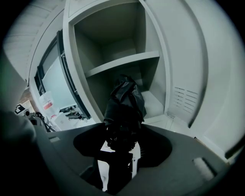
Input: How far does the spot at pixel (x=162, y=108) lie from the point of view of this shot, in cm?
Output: 20.0 cm
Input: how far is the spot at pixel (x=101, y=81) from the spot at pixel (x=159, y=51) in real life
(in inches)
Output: 12.3 in
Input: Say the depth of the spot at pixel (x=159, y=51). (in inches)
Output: 5.6 in
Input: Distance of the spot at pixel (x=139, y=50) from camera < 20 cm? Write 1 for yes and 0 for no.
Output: 0
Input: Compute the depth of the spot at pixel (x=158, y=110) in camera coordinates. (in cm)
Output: 20.1 cm
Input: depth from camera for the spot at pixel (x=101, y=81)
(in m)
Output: 0.328 m
